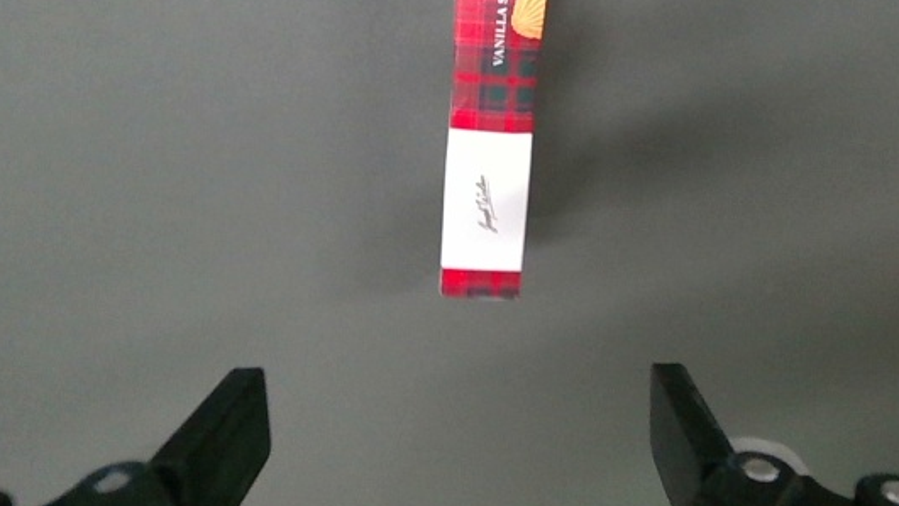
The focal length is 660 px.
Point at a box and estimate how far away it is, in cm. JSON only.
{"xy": [498, 68], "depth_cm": 30.0}
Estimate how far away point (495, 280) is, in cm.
34.3
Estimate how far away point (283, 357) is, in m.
0.456
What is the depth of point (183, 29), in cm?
38.2
